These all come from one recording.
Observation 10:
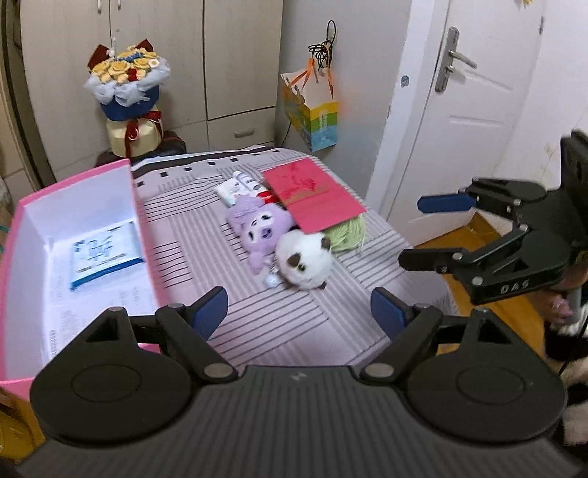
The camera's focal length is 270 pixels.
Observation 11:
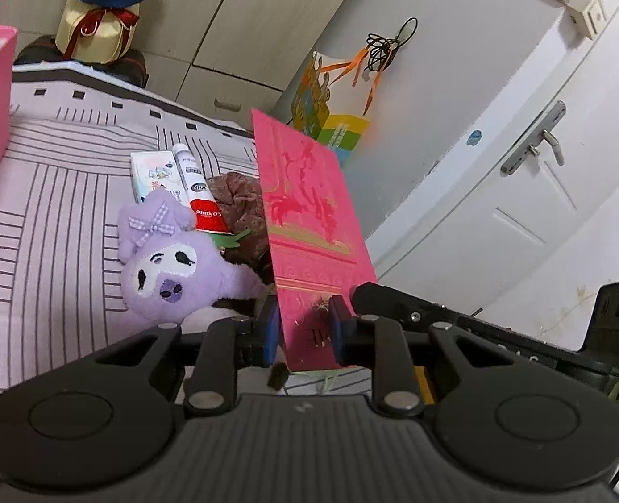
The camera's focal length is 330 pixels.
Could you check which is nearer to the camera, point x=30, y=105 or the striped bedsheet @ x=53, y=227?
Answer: The striped bedsheet @ x=53, y=227.
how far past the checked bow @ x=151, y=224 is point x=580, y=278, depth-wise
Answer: Roughly 84.0 centimeters.
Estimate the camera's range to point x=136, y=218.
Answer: Roughly 21.5 centimeters.
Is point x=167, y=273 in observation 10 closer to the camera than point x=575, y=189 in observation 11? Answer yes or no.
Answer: Yes.
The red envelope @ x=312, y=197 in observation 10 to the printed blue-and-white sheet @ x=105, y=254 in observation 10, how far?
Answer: Roughly 31.8 centimeters.
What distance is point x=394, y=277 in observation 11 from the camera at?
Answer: Roughly 90.2 centimeters.
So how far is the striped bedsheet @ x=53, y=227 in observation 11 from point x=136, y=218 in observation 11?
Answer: Roughly 7.8 centimeters.
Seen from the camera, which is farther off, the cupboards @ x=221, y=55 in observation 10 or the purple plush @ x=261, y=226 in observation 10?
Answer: The cupboards.
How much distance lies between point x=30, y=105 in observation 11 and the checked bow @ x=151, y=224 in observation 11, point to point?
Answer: Roughly 24.7 centimeters.
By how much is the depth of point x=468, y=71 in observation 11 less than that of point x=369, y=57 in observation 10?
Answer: 14.4 centimeters.
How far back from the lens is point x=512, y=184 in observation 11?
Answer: Roughly 70.7 centimeters.
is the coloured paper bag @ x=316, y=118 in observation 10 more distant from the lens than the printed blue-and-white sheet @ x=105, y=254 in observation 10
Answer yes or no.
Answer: Yes.
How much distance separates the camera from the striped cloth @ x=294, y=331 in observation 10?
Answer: Roughly 31.5 centimeters.
